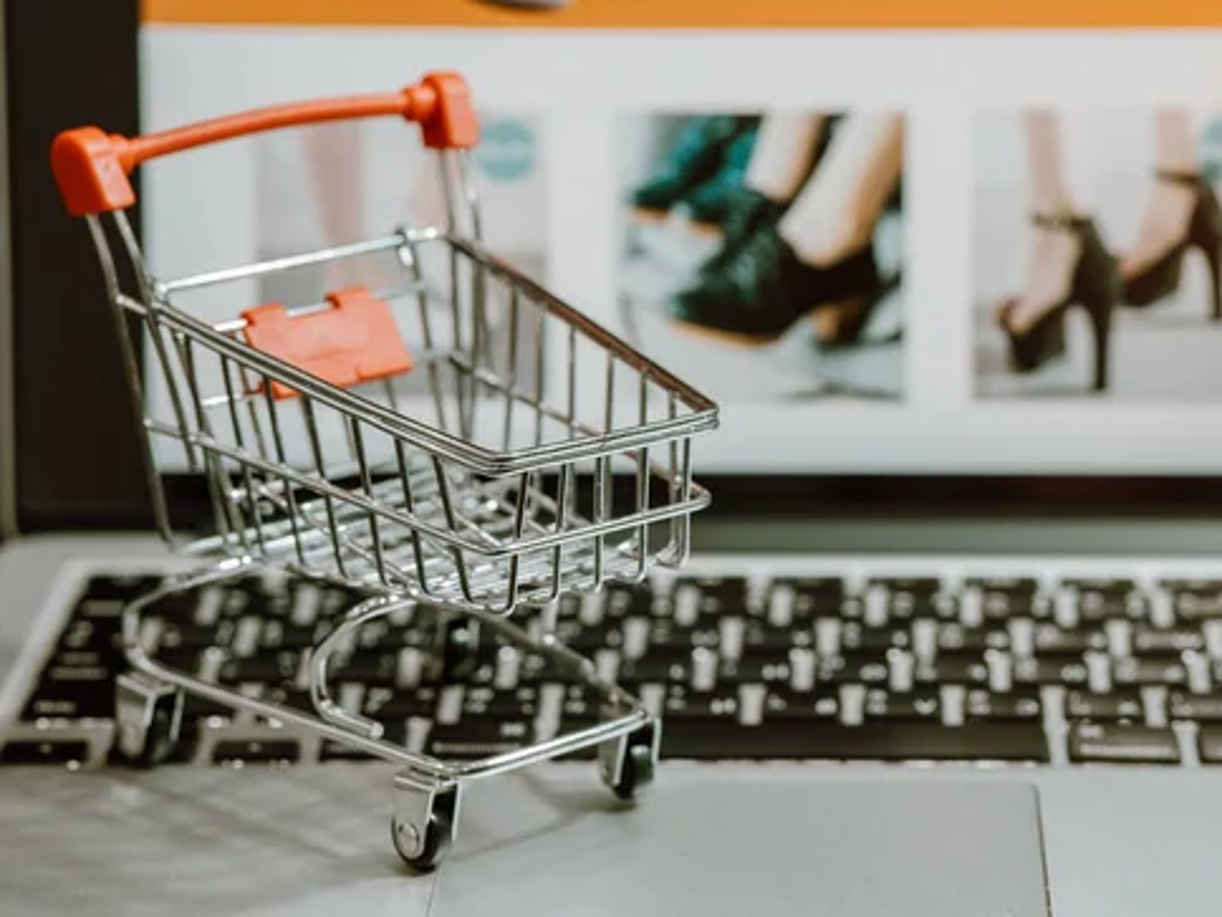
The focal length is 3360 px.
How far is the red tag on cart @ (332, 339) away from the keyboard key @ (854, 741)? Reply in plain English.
About 139 mm.
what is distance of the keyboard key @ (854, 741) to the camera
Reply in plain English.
Somewhere near 709 mm.
